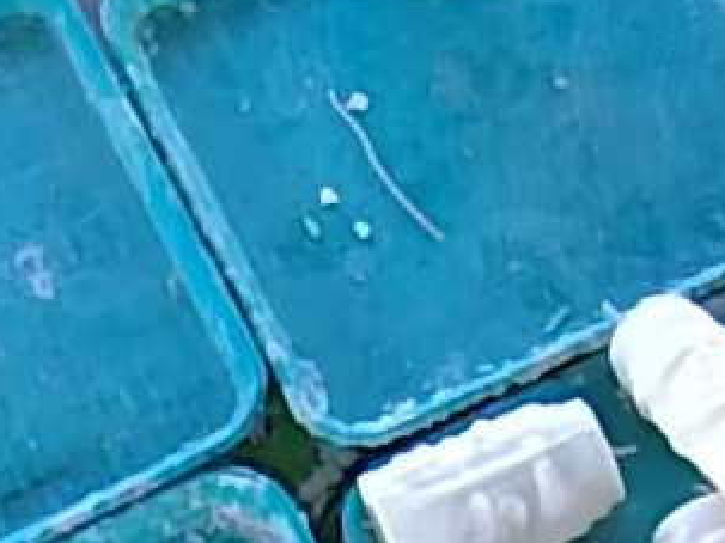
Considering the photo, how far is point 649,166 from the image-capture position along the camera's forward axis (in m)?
0.834

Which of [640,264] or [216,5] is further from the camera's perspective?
[216,5]

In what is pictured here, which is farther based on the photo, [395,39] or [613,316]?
[395,39]

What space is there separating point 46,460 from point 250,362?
0.368ft

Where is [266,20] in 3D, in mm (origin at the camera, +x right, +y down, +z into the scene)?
(-58, -152, 899)

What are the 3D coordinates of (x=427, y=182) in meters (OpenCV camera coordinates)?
(0.037, -0.050, 0.835)

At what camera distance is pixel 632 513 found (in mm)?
719

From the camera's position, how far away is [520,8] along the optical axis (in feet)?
2.933

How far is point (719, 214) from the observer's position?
81.7 cm

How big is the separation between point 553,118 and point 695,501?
10.33 inches

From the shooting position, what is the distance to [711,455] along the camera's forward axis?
67.2 centimetres

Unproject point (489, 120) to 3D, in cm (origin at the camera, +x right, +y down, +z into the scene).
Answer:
(7.4, -8.8, 85.4)

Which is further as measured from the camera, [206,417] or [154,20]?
[154,20]

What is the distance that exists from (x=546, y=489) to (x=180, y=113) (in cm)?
31.3

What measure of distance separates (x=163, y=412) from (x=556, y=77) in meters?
0.302

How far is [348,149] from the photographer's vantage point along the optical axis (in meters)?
0.847

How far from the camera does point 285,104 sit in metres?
0.863

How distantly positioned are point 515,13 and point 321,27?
118 mm

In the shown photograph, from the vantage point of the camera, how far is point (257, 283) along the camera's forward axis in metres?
0.795

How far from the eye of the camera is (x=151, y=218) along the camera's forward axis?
0.817m

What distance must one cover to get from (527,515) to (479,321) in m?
0.131
